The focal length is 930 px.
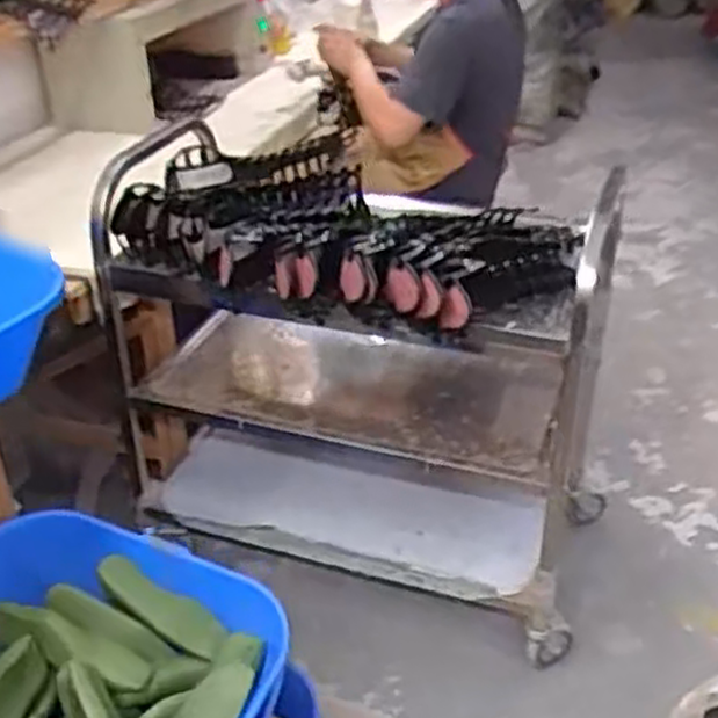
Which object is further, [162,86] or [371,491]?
[162,86]

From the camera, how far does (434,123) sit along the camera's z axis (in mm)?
2145

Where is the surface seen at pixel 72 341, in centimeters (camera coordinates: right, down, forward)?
(-58.9, -3.6, 189.9)

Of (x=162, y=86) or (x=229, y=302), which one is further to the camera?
(x=162, y=86)

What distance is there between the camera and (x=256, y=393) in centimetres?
203.1

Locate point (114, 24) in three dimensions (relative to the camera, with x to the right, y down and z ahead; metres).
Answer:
(-0.646, -0.881, 2.436)

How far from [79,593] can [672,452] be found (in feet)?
4.98

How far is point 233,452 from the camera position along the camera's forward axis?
2019mm

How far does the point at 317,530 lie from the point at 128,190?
76.9 cm

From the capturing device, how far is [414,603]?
6.176ft

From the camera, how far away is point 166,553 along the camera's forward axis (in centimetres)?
144.6

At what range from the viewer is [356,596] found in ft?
6.24

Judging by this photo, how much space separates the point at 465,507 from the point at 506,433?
20.6 cm

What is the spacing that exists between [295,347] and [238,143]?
38.04 inches

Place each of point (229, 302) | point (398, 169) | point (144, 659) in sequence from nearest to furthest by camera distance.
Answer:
point (144, 659)
point (229, 302)
point (398, 169)

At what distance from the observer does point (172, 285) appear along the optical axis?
1.64 metres

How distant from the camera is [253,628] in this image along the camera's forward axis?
138.4 centimetres

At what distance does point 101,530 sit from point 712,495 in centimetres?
141.4

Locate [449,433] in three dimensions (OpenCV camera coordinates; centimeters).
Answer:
(17.0, 13.9, 174.1)

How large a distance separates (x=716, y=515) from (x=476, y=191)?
92.0 cm

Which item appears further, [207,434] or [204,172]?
[207,434]

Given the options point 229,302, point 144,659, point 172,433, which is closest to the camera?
point 144,659

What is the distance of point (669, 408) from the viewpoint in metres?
2.51
